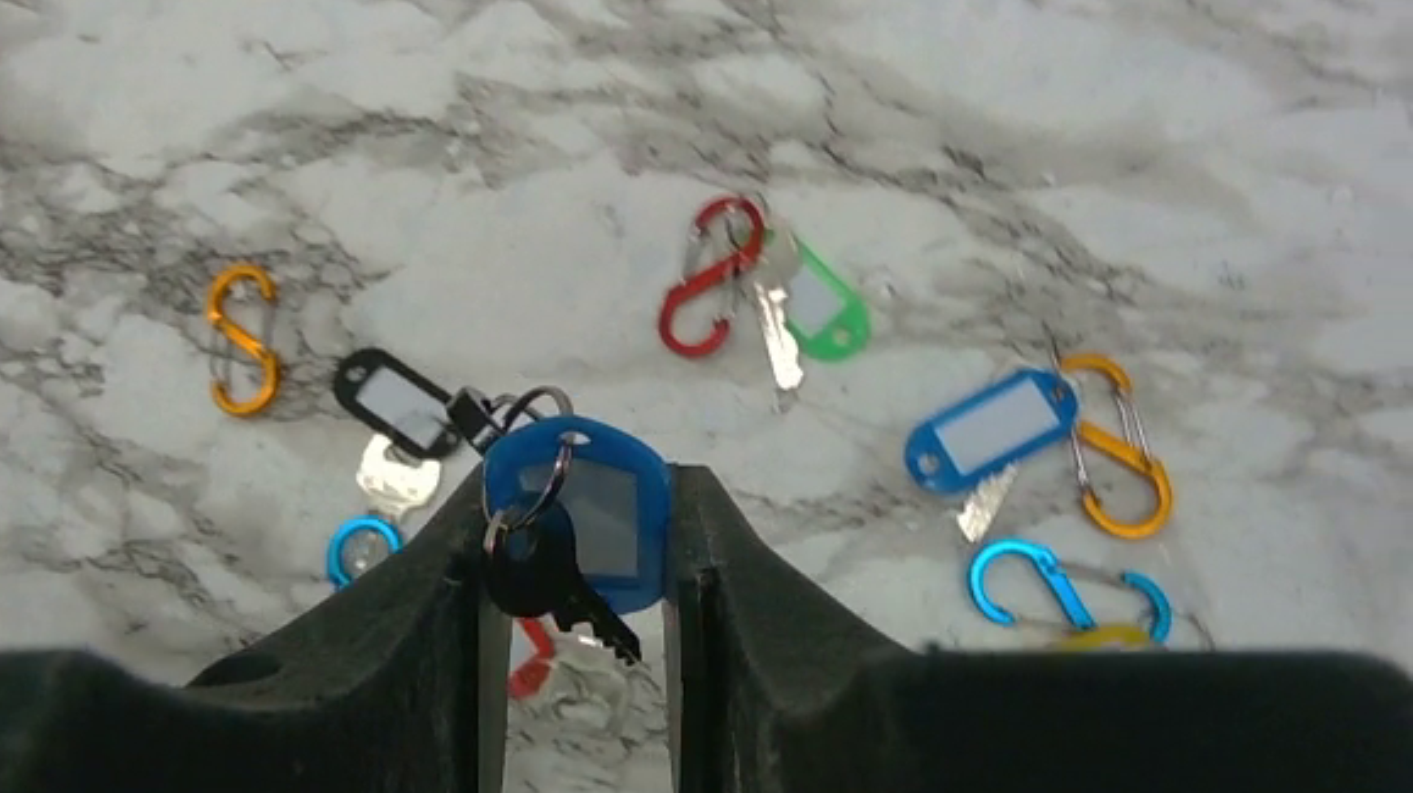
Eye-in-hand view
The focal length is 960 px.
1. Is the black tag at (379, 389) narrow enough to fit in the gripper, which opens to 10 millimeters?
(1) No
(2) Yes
(1) No
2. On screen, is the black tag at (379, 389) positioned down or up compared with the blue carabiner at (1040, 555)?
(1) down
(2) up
(2) up
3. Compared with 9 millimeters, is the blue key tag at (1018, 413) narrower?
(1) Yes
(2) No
(2) No
